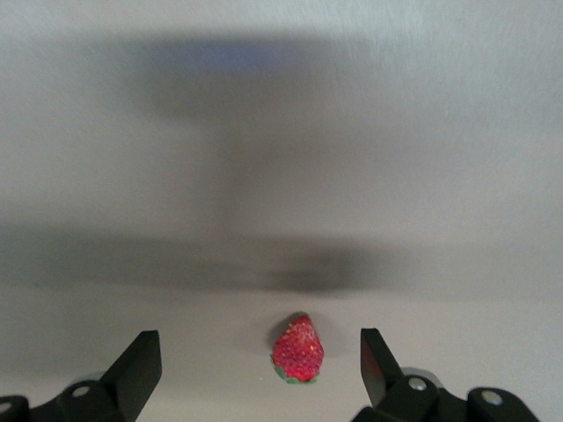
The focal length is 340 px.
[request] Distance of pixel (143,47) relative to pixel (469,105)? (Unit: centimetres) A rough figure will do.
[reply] around 14 centimetres
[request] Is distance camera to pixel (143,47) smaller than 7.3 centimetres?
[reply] no
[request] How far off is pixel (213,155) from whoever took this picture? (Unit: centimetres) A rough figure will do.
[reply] around 16 centimetres
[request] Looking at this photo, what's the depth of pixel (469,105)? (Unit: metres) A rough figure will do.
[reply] around 0.15 metres
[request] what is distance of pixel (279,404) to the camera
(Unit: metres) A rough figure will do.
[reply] around 0.24 metres
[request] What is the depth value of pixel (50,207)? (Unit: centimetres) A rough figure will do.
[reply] around 18 centimetres
